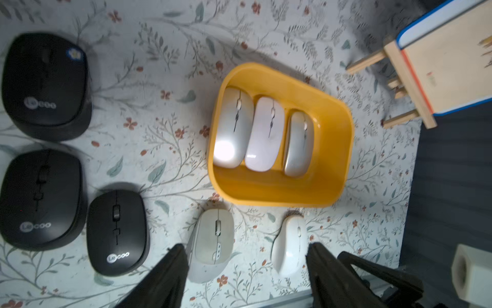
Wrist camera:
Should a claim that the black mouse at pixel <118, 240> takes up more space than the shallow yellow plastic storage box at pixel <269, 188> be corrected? yes
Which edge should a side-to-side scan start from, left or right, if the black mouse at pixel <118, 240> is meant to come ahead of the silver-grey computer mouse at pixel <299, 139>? left
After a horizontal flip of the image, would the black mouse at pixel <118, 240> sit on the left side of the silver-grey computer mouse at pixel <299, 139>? no
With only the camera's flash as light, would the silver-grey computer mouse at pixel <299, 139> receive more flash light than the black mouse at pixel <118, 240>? no
